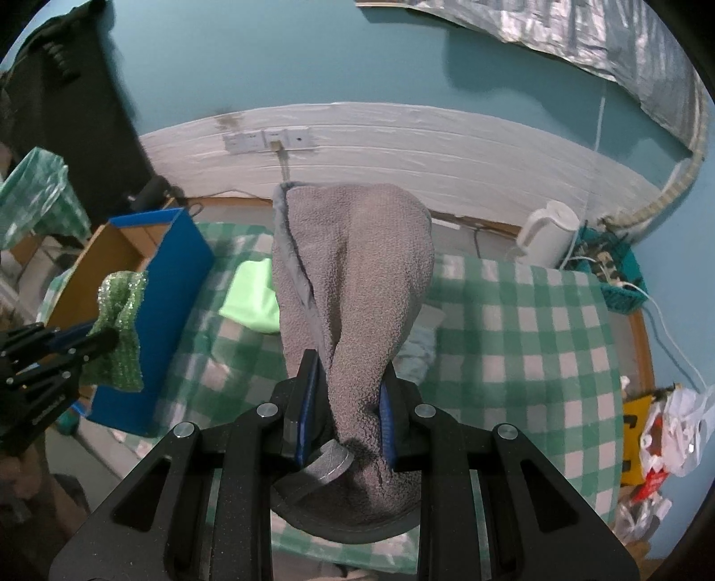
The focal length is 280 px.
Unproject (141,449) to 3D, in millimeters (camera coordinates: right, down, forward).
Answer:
(-265, 208, 239)

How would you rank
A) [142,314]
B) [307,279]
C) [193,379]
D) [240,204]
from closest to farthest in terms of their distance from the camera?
[307,279] → [142,314] → [193,379] → [240,204]

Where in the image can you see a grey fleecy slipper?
(352, 277)

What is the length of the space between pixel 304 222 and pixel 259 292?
22.0cm

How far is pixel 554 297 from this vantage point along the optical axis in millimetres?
322

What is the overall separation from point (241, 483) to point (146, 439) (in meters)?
0.345

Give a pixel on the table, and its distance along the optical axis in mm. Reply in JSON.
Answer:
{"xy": [513, 335], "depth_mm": 313}

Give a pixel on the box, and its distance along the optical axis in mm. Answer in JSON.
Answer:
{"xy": [174, 267], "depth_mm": 322}

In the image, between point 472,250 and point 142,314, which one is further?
point 472,250

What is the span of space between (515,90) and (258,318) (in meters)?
0.788

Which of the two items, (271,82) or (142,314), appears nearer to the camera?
(142,314)

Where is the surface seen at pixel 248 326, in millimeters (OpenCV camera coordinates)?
(-120, 46, 326)

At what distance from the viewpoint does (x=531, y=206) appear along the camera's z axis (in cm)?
74.8

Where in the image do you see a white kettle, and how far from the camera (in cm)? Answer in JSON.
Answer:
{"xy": [545, 232], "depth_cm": 61.5}

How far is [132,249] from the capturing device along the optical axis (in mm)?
429

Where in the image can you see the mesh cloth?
(129, 360)

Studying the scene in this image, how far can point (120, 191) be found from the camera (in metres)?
0.843

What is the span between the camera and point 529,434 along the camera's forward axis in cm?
24.1

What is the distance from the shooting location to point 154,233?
1.252 ft

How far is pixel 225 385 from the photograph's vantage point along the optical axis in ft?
0.951

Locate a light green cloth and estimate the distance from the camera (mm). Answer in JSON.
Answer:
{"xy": [250, 297], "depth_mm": 344}

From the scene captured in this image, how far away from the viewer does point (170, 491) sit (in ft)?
0.136

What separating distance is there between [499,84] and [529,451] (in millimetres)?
788
